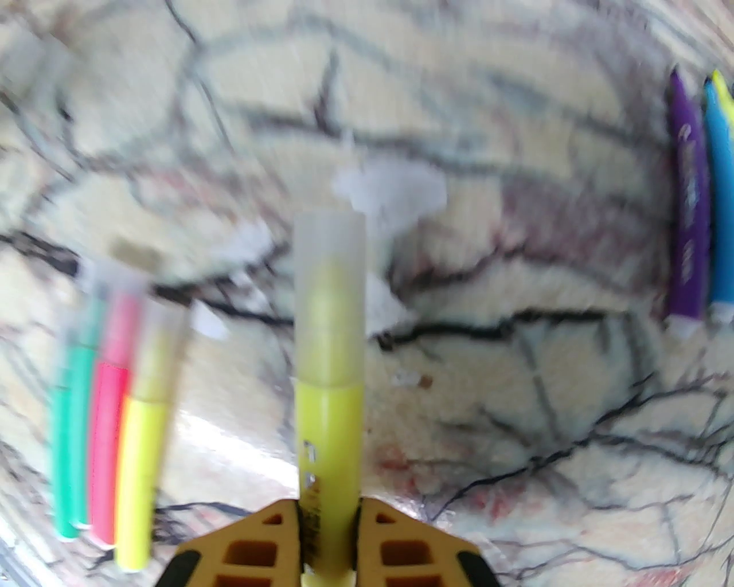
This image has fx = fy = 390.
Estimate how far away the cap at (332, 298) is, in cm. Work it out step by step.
True span ≈ 1.4 cm
Edge pixels: (295, 298), (364, 298)
Span in the image = 364 - 295 = 69 px
Depth = focal length · true span / span in the image = 390 · 1.4 / 69 = 7.9 cm
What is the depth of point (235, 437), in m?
0.126
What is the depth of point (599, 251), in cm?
10.5
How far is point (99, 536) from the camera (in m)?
0.123
